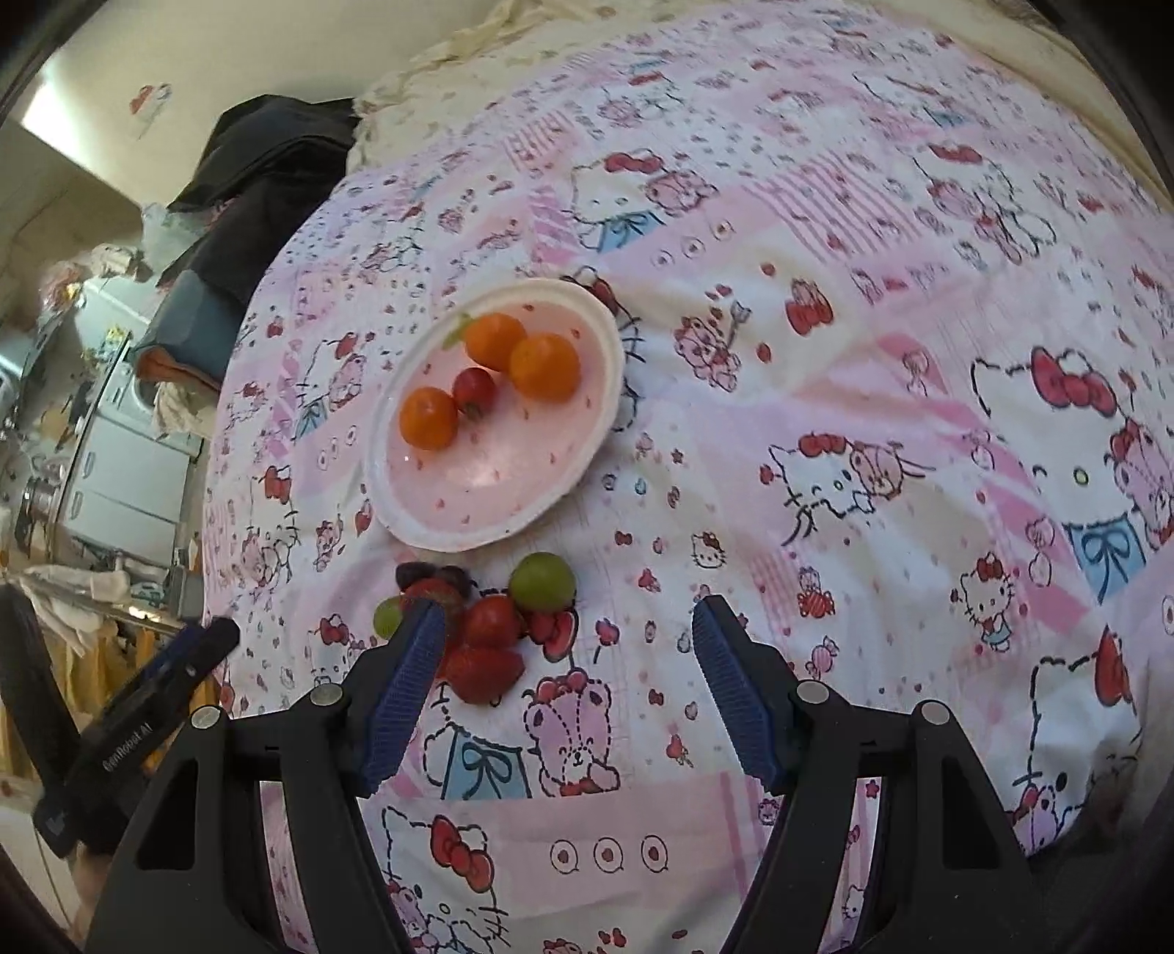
Prompt: How much jaw opening does the cherry tomato require in millimeters? Reply in plain English.
Response: Just about 30mm.

Prompt: Say the depth of the cherry tomato. Answer in millimeters. Reply in plain English.
Response: Somewhere near 287mm.

Prompt: Estimate, in the real 3D scene, the distance from the pink oval plate @ x=485, y=507 to the cherry tomato @ x=474, y=390. Answer in millimeters. Reply in plain English.
Response: It's about 78mm.

